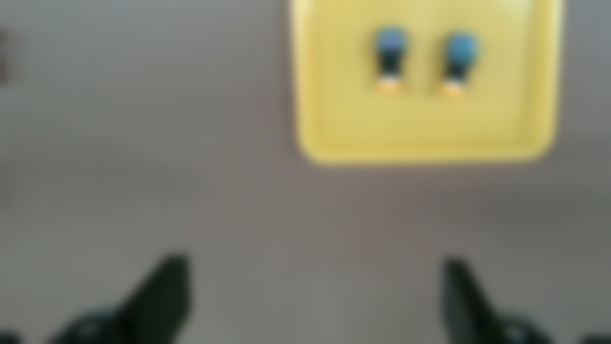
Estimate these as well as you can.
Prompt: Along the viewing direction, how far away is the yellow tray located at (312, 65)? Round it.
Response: Around 57 centimeters.

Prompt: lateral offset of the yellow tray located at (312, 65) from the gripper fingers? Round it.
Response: Left 3 centimeters.

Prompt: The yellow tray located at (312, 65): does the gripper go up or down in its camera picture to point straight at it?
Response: Up.

